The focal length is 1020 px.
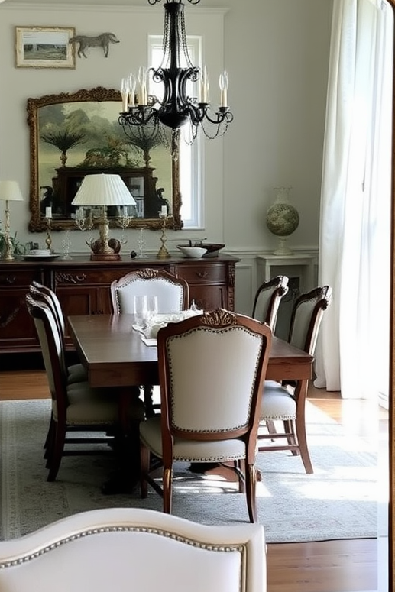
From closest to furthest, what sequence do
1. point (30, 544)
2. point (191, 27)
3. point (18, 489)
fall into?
point (30, 544) → point (18, 489) → point (191, 27)

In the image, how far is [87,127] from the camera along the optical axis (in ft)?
20.9

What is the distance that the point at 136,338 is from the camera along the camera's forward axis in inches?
155

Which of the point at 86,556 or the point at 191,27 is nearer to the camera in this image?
the point at 86,556

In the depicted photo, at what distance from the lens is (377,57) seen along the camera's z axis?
373 centimetres

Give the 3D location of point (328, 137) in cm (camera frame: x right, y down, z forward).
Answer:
(63, -76, 490)

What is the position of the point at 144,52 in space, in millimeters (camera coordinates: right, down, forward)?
(-334, -1525, 6308)

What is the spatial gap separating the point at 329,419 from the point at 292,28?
326 cm

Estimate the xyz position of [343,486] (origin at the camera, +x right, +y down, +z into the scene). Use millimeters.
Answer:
(480, 628, 3403)

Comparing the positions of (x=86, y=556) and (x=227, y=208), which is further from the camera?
(x=227, y=208)

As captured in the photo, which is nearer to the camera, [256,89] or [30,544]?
[30,544]

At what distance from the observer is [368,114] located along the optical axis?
12.3 ft

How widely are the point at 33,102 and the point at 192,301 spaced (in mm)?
1712

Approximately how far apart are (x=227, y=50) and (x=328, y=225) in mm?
2052

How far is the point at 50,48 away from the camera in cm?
618

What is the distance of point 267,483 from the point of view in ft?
11.7

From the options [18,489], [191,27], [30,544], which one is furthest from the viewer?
[191,27]

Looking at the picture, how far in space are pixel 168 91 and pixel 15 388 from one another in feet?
7.04

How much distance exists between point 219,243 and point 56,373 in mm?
2982

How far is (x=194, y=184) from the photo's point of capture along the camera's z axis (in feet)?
21.0

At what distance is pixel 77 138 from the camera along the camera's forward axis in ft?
20.9

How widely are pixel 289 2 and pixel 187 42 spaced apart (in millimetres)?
666

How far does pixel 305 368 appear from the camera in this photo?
11.9ft
